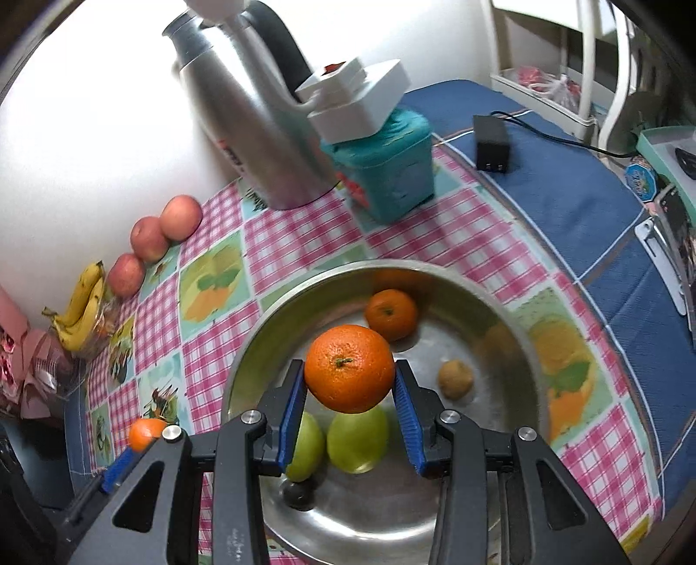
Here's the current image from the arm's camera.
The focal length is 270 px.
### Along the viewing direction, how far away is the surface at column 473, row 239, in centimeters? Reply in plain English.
The estimated depth of the surface at column 473, row 239 from the camera is 21.4 cm.

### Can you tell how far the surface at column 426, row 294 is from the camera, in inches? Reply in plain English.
Looking through the camera, the surface at column 426, row 294 is about 7.4 in away.

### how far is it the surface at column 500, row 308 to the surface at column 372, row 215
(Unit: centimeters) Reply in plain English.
Measured in 3D, the distance from the surface at column 500, row 308 to the surface at column 372, row 215 is 15.1 cm.

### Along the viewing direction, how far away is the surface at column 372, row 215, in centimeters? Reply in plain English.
In this image, the depth of the surface at column 372, row 215 is roughly 25.1 cm.

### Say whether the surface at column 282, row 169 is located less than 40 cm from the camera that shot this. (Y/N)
Y

